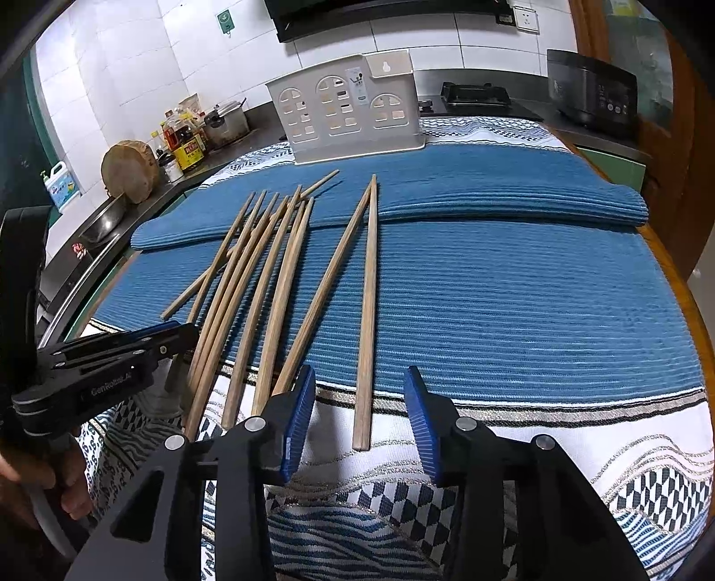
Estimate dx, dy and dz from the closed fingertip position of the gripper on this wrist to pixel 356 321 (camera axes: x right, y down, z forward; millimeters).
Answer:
(-1, -26, 31)

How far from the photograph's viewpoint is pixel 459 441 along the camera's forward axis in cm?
7.1

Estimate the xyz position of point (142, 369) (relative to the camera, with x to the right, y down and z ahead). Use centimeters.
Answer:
(-10.5, 3.2, 10.3)

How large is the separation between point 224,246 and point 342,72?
9.64 inches

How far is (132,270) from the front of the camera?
323mm

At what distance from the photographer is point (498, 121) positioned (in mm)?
358

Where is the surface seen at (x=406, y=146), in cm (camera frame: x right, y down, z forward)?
(6.5, -20.3, 30.9)

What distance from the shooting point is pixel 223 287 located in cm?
19.7

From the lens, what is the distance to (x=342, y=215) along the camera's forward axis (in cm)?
22.8

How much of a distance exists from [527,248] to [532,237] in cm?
1.6

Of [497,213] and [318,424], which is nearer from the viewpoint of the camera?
[318,424]

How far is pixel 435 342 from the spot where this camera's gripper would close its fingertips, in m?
0.045

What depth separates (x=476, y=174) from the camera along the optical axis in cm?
23.3

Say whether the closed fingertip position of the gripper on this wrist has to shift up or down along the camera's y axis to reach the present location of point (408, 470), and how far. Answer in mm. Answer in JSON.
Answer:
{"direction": "down", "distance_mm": 34}

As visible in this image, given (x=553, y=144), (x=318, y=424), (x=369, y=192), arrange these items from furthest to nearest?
(x=553, y=144) → (x=369, y=192) → (x=318, y=424)

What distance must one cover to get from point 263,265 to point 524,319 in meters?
0.192

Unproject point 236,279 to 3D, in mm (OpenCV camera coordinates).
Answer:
(-92, -19, 197)

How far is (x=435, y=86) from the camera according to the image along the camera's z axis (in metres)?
0.783

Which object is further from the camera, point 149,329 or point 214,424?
point 149,329

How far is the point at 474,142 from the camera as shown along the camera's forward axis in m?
0.300

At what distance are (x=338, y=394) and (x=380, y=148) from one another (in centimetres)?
31.2

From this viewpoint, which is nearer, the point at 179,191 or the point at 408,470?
the point at 408,470

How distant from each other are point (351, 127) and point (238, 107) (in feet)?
3.305

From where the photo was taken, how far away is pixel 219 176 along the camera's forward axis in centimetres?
47.6

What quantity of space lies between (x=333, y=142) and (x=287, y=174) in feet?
0.262

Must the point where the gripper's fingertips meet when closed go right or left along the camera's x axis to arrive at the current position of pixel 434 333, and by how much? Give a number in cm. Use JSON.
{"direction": "right", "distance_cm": 4.1}

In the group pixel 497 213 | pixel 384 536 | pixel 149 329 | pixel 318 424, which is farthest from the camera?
pixel 497 213
